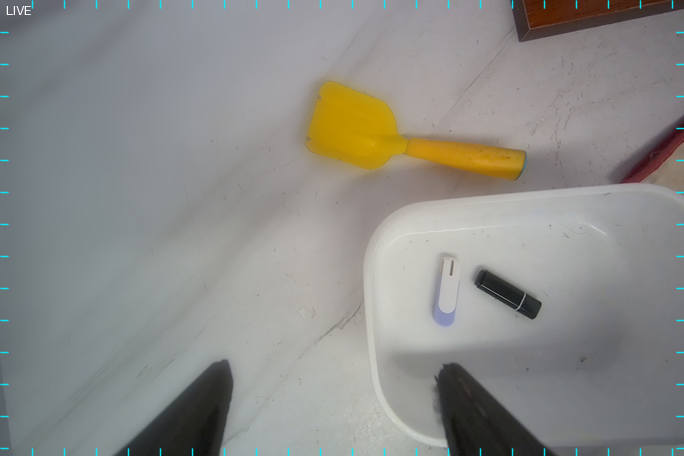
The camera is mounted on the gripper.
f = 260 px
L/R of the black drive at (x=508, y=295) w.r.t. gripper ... Right
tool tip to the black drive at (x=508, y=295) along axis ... 0.125 m
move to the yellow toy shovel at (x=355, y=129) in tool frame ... Right 0.016 m / up 0.054 m / forward 0.211 m
